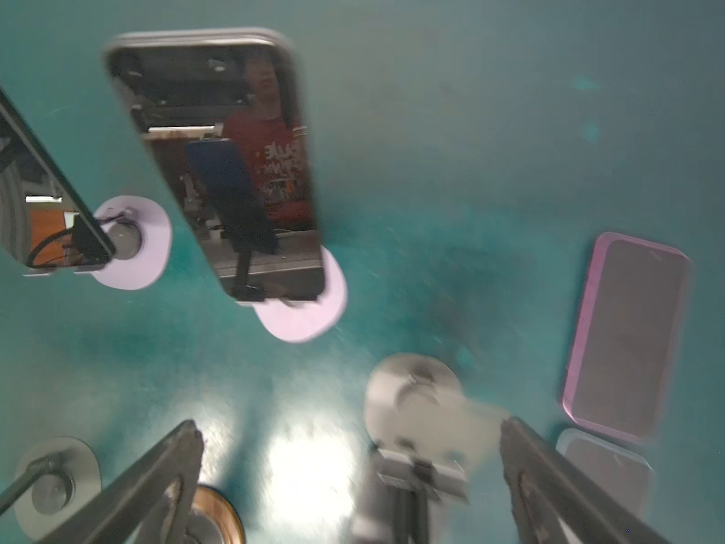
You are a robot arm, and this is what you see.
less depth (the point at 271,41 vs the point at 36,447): The point at 271,41.
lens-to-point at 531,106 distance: 0.292 meters.
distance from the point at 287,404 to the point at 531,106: 0.335 meters.
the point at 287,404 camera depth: 0.266 meters.
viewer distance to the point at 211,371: 0.267 meters.
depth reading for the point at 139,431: 0.261 meters.
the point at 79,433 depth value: 0.260 meters.
